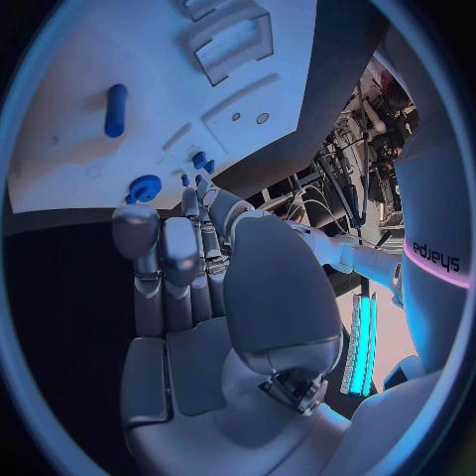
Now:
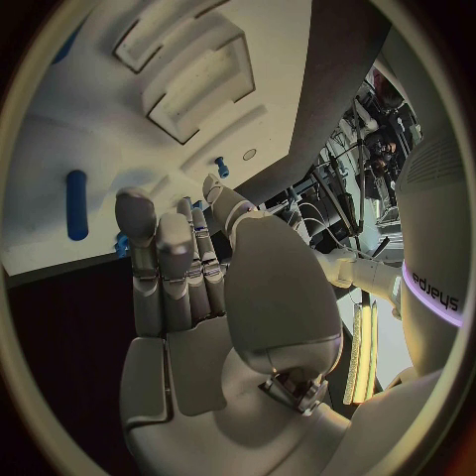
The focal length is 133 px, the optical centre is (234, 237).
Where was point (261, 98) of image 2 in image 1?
[276, 66]
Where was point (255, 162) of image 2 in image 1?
[266, 130]
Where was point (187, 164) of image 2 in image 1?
[209, 114]
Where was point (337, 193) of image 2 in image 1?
[342, 185]
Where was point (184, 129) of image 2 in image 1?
[216, 75]
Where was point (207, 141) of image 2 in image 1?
[229, 96]
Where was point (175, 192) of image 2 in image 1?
[193, 143]
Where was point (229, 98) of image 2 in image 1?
[253, 57]
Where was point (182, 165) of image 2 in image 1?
[205, 115]
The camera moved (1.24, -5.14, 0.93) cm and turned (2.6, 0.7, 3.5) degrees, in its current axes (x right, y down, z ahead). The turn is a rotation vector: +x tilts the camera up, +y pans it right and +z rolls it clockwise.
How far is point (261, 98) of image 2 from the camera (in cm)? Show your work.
Same point in image 1: (276, 66)
Lens distortion: too large to triangulate
Depth ≈ 10.2 cm
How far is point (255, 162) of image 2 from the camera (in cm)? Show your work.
Same point in image 1: (266, 130)
Lens distortion: too large to triangulate
Depth ≈ 21.7 cm
